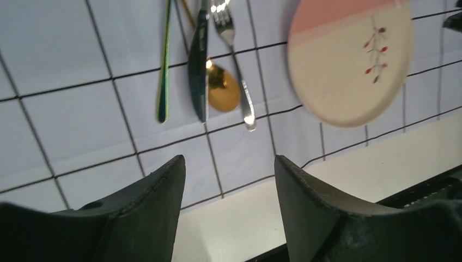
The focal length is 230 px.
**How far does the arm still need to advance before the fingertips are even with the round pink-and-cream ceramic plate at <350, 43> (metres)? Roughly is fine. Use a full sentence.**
The approach depth from the fingertips to the round pink-and-cream ceramic plate at <350, 43> is about 0.21 metres.

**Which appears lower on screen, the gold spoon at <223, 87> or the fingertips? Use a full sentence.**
In the image, the fingertips appear lower than the gold spoon at <223, 87>.

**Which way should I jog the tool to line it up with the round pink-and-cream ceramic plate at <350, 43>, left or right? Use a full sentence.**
Relative to the end effector, the round pink-and-cream ceramic plate at <350, 43> falls on the right.

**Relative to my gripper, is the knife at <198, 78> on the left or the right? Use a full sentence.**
To reach the knife at <198, 78>, the hand has to go left.

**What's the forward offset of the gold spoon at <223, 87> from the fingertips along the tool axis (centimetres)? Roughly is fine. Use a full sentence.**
The approach depth from the fingertips to the gold spoon at <223, 87> is about 12 centimetres.

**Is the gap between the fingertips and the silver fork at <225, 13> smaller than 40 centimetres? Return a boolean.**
true

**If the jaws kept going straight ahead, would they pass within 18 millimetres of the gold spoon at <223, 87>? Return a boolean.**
false

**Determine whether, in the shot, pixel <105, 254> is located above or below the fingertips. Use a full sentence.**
In the shot, pixel <105, 254> is below the fingertips.

